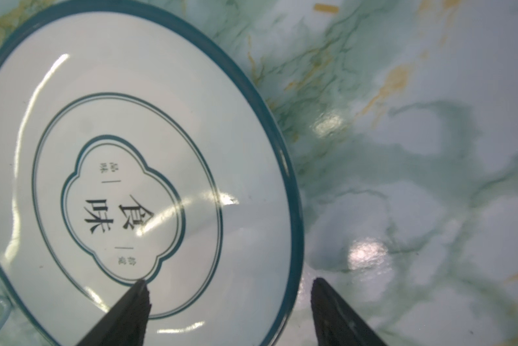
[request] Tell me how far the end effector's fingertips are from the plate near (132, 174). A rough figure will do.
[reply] about 0.07 m
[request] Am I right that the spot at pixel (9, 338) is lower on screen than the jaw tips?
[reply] yes
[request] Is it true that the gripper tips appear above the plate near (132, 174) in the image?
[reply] no
